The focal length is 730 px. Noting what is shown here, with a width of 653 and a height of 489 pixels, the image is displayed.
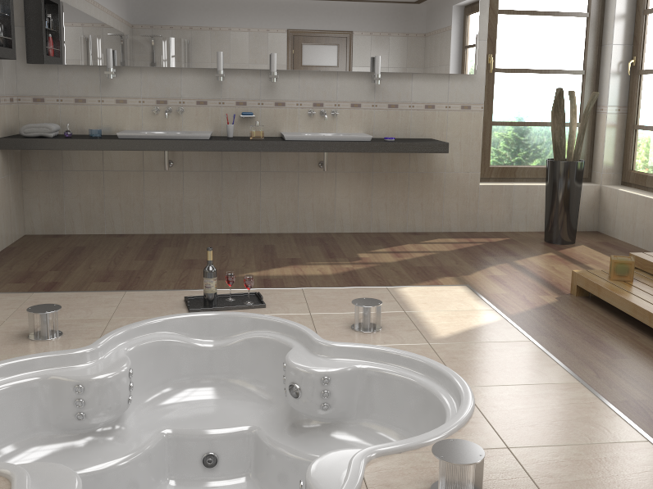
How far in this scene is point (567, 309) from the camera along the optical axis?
155 inches

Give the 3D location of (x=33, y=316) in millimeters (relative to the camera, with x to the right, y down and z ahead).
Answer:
(-1332, 327, 3338)

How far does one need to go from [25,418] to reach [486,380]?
1891mm

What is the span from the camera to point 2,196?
16.8 ft

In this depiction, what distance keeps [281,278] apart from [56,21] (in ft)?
8.69

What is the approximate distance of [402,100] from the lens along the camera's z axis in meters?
5.81

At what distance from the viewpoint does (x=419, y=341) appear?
3379 millimetres

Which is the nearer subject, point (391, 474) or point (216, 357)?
point (391, 474)

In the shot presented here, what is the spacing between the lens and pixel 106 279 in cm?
439

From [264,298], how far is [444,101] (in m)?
2.66

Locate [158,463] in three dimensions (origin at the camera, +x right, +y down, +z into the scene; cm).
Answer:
(-74, 97, 328)

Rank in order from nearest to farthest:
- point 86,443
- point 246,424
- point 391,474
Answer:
point 391,474 < point 86,443 < point 246,424

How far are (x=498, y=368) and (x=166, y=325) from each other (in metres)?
1.61

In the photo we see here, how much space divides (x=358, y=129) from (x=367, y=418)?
3079 mm

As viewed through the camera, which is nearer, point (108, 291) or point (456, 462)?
point (456, 462)

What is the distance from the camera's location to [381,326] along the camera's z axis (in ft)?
11.7

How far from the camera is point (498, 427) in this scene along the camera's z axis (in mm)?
2523

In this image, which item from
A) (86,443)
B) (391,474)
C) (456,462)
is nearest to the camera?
(456,462)

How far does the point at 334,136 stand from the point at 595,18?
2.54 m

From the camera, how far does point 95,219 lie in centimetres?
572

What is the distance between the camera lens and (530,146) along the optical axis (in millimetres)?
6209

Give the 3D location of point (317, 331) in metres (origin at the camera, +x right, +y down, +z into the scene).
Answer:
(-0.04, 0.42, 3.51)

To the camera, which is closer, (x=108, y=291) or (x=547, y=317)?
(x=547, y=317)
